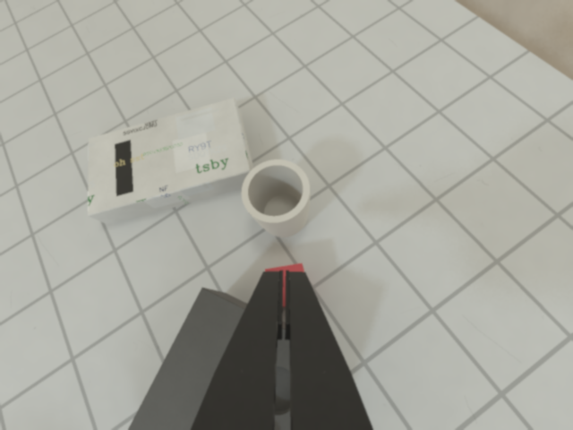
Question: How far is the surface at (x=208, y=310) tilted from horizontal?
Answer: About 0 deg.

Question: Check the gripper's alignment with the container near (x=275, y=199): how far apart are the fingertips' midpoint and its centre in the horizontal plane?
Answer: About 2.3in.

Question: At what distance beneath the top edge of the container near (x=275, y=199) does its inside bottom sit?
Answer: About 1.7in.

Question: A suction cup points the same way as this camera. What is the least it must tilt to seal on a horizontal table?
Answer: About 20 deg.

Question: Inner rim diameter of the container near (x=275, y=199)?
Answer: About 1.4in.

